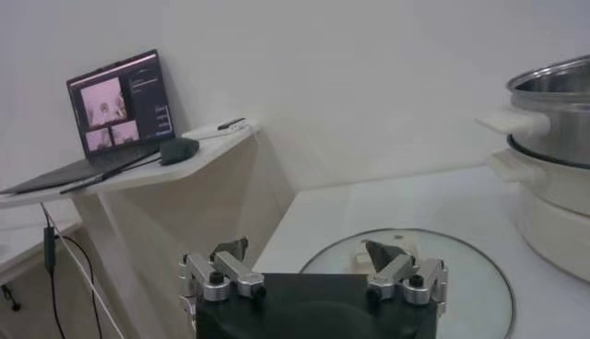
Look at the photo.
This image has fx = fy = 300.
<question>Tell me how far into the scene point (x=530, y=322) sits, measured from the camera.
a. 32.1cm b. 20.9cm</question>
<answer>a. 32.1cm</answer>
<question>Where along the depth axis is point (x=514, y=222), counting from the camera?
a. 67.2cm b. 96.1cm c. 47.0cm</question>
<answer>c. 47.0cm</answer>
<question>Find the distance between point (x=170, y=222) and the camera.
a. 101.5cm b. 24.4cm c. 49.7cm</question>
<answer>a. 101.5cm</answer>
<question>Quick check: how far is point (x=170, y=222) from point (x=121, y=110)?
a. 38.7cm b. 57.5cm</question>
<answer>a. 38.7cm</answer>
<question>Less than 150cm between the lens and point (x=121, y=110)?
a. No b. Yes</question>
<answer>b. Yes</answer>
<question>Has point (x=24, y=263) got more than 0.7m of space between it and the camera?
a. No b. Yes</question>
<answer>b. Yes</answer>
